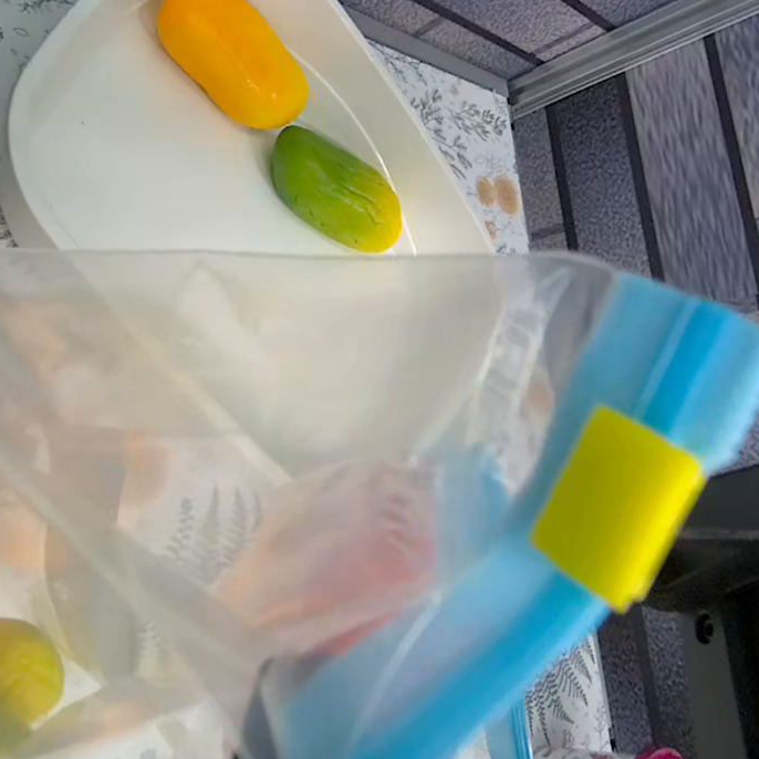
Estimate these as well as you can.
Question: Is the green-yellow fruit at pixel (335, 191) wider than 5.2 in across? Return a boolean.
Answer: False

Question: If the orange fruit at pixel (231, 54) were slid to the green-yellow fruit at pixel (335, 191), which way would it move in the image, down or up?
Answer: Down

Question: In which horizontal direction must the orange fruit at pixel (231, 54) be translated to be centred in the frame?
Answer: Right

